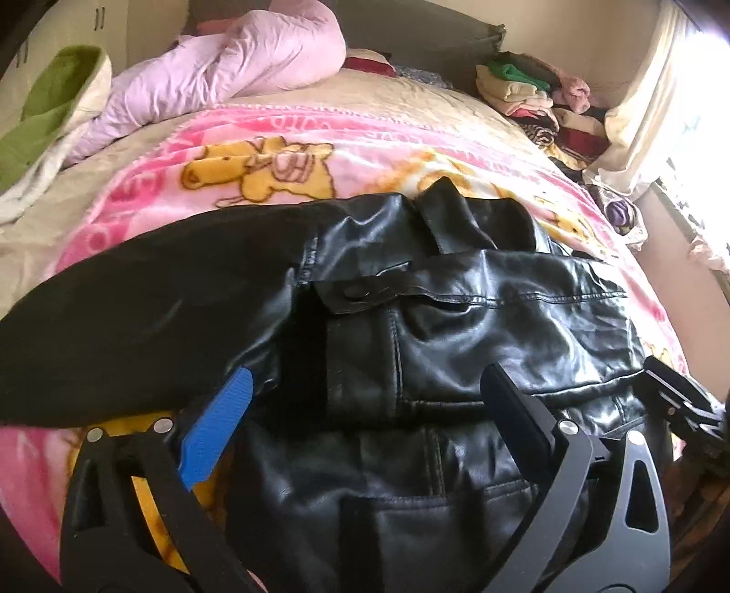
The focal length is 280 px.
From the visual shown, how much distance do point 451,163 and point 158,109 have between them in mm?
668

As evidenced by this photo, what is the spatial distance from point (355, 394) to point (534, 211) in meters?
0.443

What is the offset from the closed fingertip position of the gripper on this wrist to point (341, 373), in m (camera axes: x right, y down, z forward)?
(-0.012, 0.009, 0.017)

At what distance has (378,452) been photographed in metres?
0.149

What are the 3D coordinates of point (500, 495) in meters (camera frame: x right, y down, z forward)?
(0.085, 0.127, 0.127)

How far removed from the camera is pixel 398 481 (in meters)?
0.136

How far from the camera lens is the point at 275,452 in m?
0.131

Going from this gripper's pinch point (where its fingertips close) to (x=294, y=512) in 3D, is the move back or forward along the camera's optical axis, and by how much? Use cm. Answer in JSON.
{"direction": "back", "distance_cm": 2.2}

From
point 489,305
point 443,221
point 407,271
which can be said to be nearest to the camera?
point 407,271

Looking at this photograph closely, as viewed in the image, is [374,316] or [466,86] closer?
[374,316]

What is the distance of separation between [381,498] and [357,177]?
1.134 feet

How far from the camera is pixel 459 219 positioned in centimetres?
28.3

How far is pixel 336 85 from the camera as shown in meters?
0.815

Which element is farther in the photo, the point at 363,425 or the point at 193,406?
the point at 363,425

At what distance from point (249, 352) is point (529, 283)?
25.2cm

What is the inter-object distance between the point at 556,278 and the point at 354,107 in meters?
0.652

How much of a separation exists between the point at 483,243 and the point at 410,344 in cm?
16.0

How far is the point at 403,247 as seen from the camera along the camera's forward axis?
0.249 meters

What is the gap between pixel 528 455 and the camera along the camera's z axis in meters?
0.065

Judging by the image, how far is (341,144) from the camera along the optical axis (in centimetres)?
39.9

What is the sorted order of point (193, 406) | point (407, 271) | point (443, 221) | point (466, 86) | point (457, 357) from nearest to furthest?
point (193, 406)
point (457, 357)
point (407, 271)
point (443, 221)
point (466, 86)

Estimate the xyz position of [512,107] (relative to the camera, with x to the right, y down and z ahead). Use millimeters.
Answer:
(824, -1032, 1163)

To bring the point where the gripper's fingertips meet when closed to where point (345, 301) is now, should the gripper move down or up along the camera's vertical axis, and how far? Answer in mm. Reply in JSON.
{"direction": "up", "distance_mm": 29}

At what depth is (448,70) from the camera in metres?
1.373

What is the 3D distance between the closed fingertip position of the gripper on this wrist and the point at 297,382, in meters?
0.051

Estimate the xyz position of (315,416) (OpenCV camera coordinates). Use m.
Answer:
(-0.028, 0.072, 0.152)
